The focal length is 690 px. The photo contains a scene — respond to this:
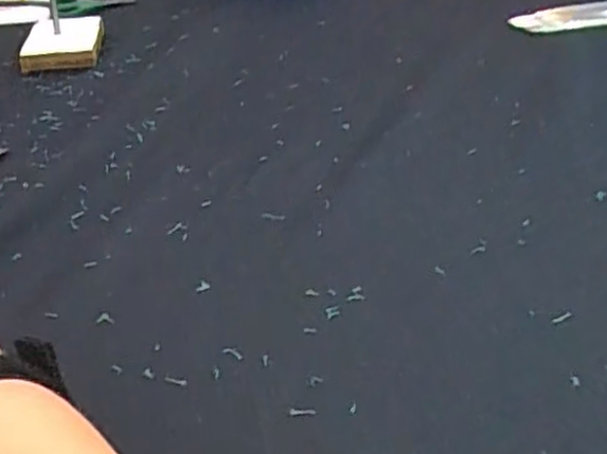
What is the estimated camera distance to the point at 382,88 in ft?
1.952

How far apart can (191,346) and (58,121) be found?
0.282 meters

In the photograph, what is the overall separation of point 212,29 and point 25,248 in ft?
1.214

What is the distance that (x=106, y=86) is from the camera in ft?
1.964

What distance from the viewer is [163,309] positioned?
0.367 meters

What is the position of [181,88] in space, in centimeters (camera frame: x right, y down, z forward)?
(-10.5, -12.0, 58.8)

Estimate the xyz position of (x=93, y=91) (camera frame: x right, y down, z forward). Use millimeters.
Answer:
(-183, -118, 586)

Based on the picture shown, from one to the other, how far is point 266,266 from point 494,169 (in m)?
0.190

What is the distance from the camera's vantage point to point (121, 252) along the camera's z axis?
0.410 metres

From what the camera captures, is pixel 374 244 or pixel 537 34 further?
pixel 537 34

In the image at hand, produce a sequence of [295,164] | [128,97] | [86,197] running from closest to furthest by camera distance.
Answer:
[86,197]
[295,164]
[128,97]

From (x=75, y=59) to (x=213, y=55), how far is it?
13.0 cm

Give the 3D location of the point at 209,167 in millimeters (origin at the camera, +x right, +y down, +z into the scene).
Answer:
(-68, -42, 490)

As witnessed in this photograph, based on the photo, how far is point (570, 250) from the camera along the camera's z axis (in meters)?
0.421

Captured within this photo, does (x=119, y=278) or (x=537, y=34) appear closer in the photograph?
(x=119, y=278)

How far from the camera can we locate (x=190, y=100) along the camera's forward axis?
0.571 meters

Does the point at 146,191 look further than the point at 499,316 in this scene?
Yes

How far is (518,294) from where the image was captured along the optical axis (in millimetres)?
388

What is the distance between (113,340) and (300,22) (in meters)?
0.488

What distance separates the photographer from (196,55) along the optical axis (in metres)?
0.654

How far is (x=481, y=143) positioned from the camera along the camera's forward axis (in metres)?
0.525

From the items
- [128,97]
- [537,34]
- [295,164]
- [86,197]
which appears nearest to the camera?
[86,197]

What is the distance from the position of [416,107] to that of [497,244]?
176mm
